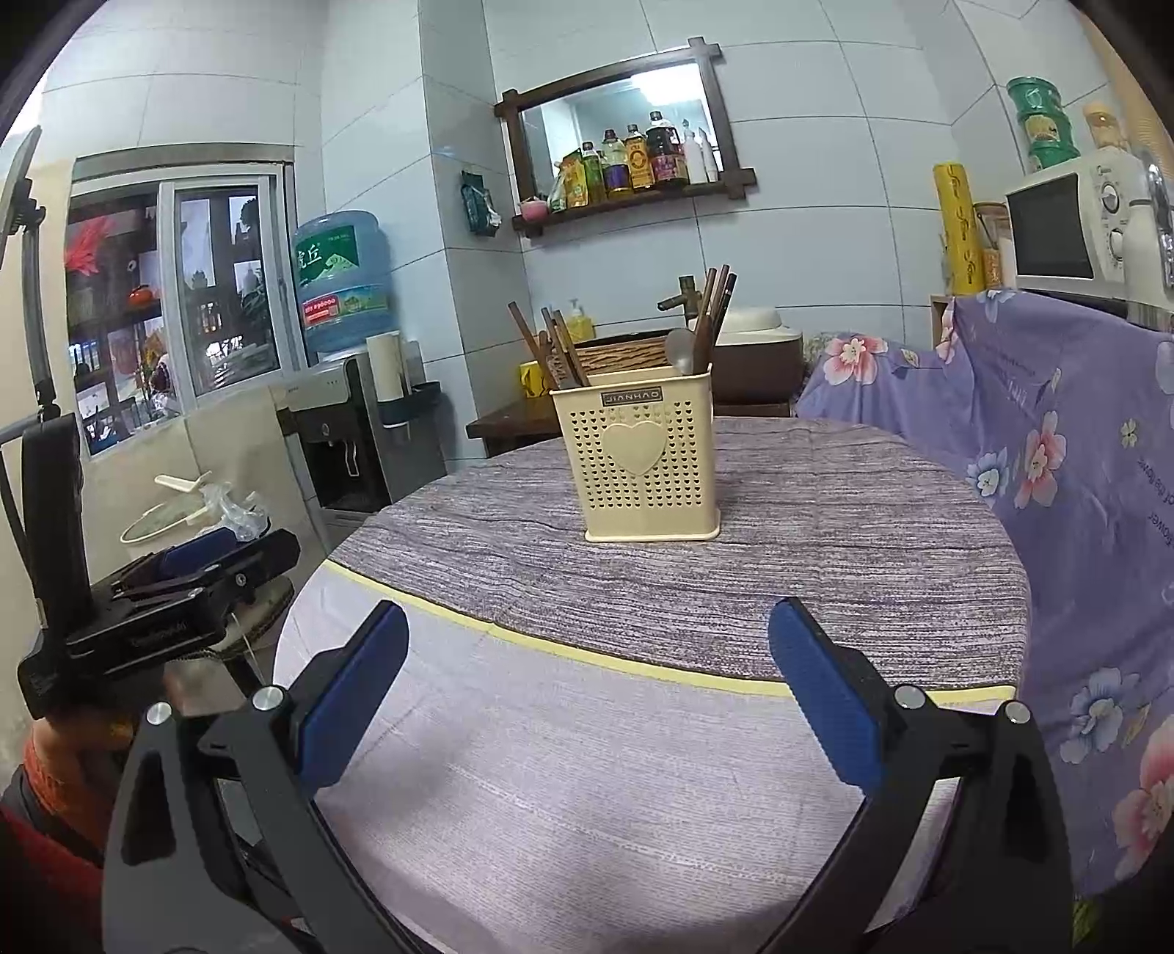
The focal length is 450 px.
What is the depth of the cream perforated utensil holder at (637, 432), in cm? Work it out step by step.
True size ≈ 13.2 cm
Opposite edges: (570, 461), (713, 451)
Size in the image = √((713 − 570)² + (461 − 451)²) = 143 px
Distance from the camera = focal length × true size / size in the image = 450 × 13.2 / 143 = 41.5 cm
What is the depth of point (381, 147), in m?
0.990
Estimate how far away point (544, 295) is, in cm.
143.3
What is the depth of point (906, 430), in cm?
68.6
